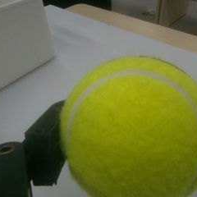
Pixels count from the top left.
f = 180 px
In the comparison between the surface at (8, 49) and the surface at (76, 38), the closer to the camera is the surface at (8, 49).
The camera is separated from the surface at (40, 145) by 6.7 cm.
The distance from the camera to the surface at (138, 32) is 38.3 cm.
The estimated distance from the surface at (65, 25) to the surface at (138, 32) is 15.6 cm.
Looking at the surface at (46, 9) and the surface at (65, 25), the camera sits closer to the surface at (65, 25).
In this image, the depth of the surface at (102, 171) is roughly 6.3 cm.
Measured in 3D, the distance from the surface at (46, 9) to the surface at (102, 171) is 47.3 cm.
